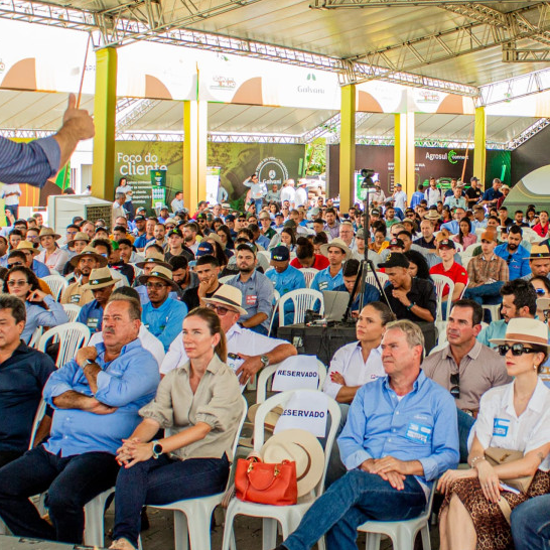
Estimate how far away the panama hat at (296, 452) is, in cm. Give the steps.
Opposite edges: (272, 436), (319, 493)
Actual size ≈ 30.1 cm
Size in the image = √((319 - 272)² + (493 - 436)²) = 74 px
Focal length ≈ 960 px
Depth = focal length · actual size / size in the image = 960 · 30.1 / 74 = 390.5 cm
